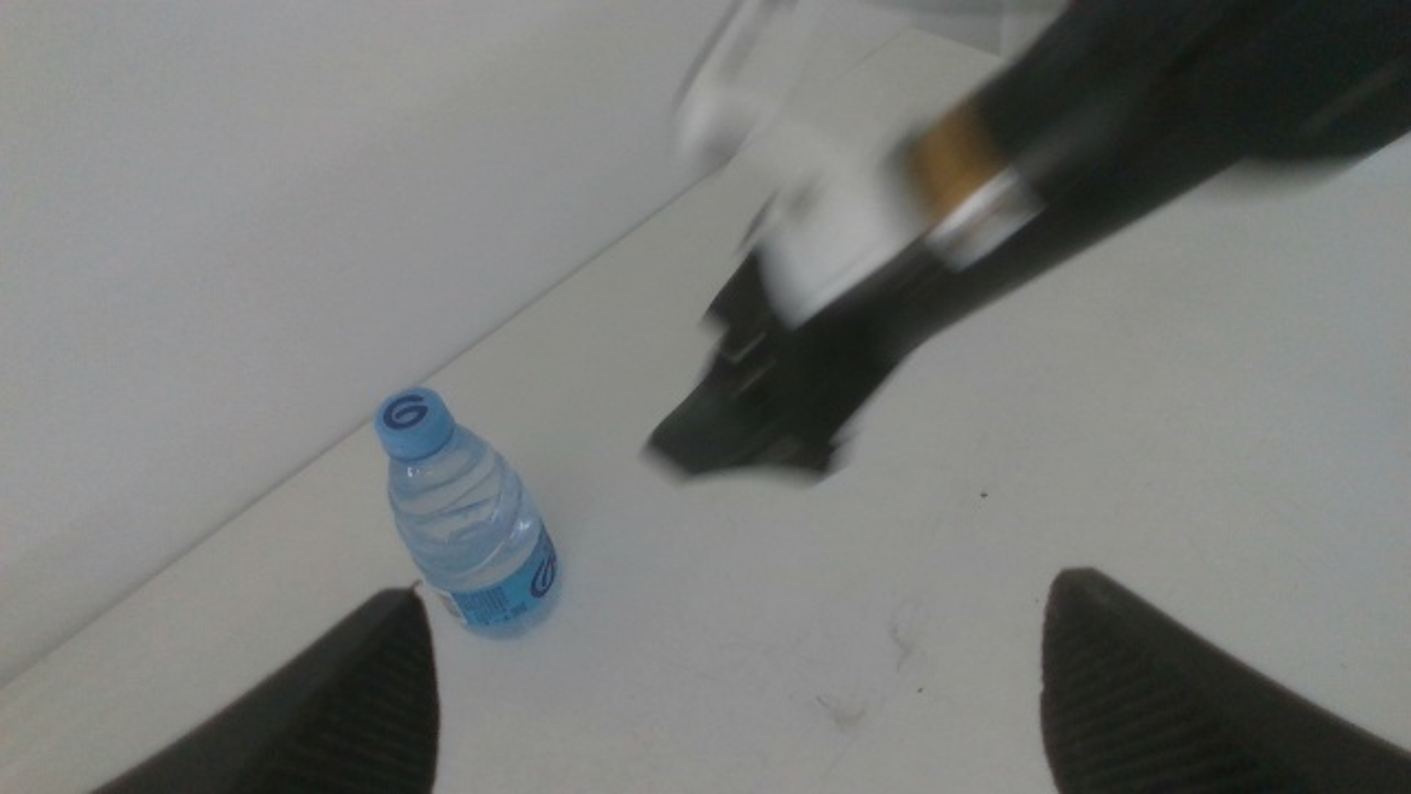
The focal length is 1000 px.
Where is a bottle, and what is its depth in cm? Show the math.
Position in the image: (470, 519)
Opposite edges: (404, 540), (518, 478)
Apparent size = √((518 - 404)² + (540 - 478)²) = 130 px
Actual size ≈ 6.1 cm
Distance from the camera = focal length · actual size / apparent size = 1000 · 6.1 / 130 = 46.9 cm
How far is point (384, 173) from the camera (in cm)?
59.4
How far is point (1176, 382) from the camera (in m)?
0.593
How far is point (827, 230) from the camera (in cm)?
30.4
